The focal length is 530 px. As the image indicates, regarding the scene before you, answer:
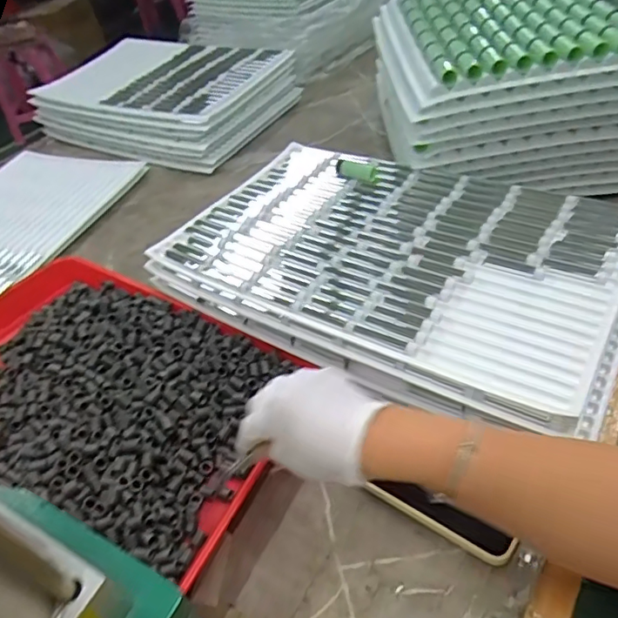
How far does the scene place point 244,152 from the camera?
39.93 inches

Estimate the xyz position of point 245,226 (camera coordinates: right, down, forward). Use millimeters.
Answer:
(-80, -103, 672)

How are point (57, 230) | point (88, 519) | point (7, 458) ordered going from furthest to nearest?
point (57, 230) > point (7, 458) > point (88, 519)

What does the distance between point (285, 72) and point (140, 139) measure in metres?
0.333

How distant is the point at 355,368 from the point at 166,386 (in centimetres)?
19.6

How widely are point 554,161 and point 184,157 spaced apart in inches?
25.46

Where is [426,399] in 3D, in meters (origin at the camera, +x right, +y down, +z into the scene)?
(0.109, 0.084, 0.496)

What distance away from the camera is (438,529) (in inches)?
17.96

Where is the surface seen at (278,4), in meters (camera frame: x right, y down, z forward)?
(-0.064, -0.647, 1.137)

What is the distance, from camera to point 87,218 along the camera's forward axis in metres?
0.901

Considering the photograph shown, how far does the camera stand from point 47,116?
1.166 meters

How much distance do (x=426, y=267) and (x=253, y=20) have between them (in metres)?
0.896

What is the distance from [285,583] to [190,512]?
0.356ft

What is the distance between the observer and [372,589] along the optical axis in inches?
17.29

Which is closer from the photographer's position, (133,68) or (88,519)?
(88,519)

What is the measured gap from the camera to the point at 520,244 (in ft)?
1.940

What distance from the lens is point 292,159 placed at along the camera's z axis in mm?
793

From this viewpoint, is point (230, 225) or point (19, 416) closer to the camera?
point (19, 416)

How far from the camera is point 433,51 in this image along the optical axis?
2.365ft

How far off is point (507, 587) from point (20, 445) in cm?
45.8

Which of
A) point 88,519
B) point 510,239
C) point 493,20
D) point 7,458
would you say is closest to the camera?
point 88,519

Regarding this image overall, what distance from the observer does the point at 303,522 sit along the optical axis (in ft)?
1.603

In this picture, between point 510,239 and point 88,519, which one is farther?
point 510,239
